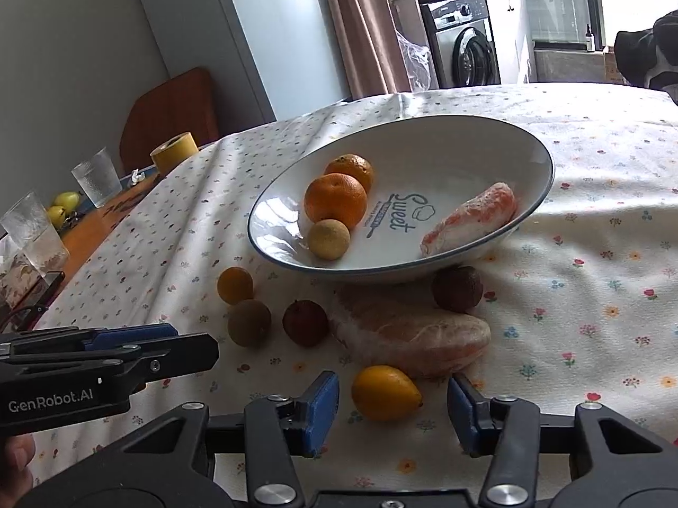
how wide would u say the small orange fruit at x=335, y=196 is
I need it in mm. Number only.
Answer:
43
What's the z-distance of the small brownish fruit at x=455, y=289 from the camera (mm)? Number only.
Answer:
195
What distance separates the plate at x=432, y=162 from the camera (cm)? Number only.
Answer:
31.1
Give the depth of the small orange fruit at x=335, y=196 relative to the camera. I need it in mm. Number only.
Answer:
254
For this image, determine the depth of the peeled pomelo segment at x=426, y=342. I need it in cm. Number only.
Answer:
17.2
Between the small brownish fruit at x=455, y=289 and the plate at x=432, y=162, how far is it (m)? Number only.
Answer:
0.155
